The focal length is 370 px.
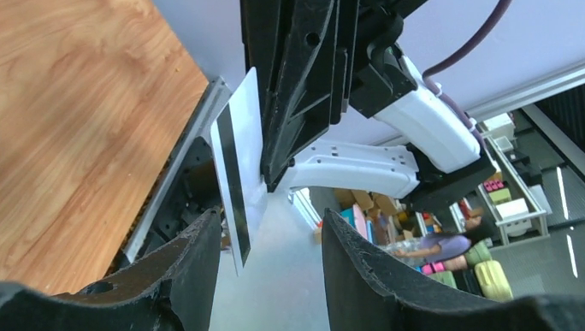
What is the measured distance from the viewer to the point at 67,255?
0.31 meters

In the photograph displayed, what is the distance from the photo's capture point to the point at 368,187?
50.5 centimetres

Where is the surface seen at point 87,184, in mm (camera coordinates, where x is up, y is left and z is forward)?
(-19, 204, 356)

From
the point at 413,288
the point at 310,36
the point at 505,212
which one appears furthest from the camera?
the point at 505,212

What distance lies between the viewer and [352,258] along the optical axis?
0.10 m

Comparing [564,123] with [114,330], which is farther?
[564,123]

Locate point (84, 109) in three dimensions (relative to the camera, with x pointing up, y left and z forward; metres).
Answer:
(0.061, 0.224, 0.387)

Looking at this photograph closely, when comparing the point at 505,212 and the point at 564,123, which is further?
the point at 564,123

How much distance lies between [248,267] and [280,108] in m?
0.42

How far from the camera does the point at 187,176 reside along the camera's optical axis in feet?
1.60

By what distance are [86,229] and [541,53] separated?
0.77 m

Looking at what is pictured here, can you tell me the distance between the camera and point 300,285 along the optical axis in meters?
0.72

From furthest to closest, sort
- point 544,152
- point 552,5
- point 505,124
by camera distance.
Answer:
point 505,124
point 544,152
point 552,5

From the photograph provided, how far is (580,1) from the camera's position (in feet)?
2.05

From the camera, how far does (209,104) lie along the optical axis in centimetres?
65.7

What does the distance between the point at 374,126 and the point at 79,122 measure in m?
0.55

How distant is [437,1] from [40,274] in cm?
66.7

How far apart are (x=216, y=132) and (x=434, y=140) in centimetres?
35.9

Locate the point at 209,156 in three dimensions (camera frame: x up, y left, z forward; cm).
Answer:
(1.3, 13.0, 56.8)

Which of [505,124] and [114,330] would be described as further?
[505,124]

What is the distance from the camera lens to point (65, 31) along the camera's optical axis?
15.84 inches

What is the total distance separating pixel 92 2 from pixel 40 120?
21.1 centimetres

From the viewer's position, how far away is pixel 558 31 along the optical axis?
25.89 inches
